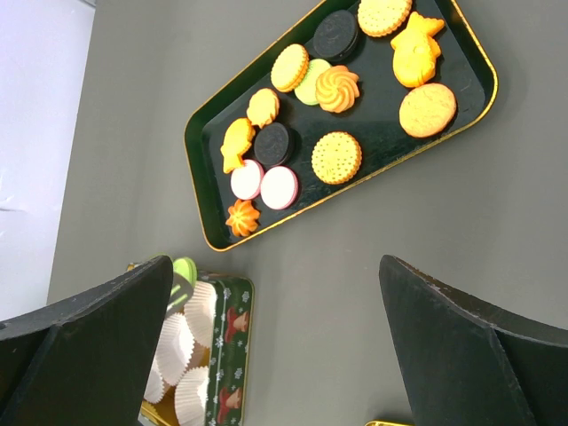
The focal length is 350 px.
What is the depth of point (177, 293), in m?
0.32
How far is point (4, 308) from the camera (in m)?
0.70
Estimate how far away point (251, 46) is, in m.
0.41
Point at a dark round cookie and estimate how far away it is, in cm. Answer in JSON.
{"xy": [335, 35], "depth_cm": 32.4}
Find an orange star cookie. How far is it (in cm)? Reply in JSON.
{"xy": [241, 221], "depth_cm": 37.6}
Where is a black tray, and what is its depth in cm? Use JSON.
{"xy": [466, 70], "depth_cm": 26.6}
